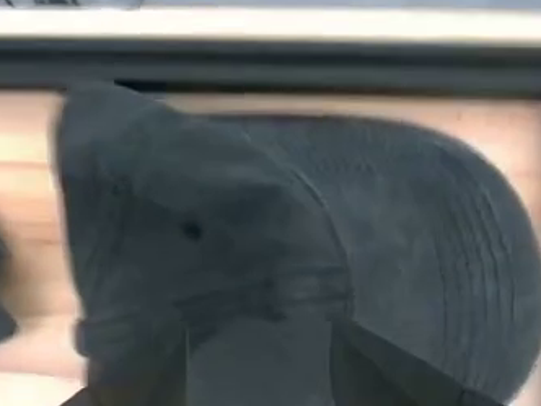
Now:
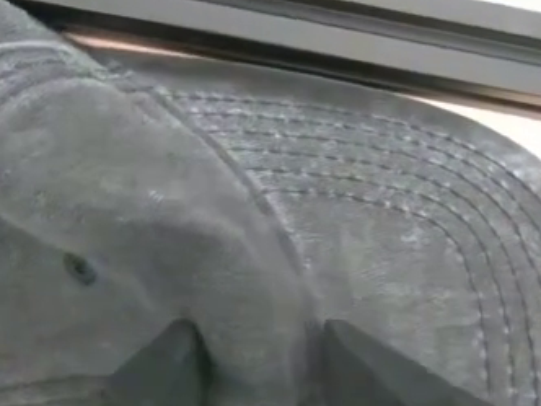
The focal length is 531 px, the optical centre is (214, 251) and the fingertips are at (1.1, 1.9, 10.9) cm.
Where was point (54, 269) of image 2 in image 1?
[177, 234]
